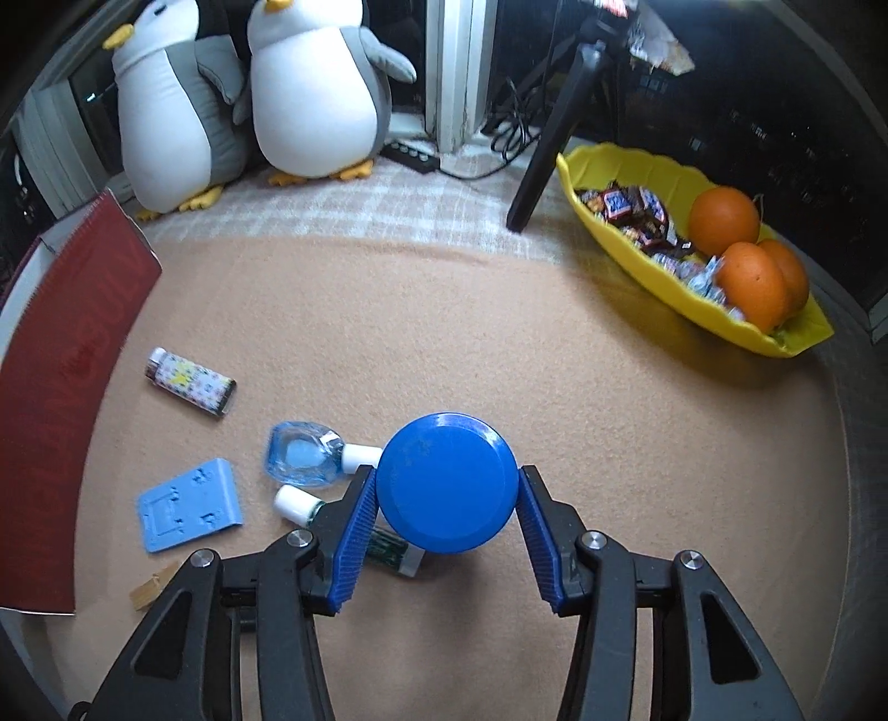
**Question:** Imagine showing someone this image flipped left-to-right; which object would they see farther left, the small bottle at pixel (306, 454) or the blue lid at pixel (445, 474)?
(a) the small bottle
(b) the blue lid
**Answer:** (b)

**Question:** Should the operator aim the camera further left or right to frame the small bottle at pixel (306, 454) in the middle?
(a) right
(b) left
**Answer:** (b)

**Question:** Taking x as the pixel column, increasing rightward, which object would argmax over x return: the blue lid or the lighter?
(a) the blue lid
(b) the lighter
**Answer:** (a)

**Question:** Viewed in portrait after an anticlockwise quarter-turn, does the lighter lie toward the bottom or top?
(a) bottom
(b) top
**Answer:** (a)

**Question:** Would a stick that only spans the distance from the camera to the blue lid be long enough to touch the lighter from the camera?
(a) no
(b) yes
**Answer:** (a)

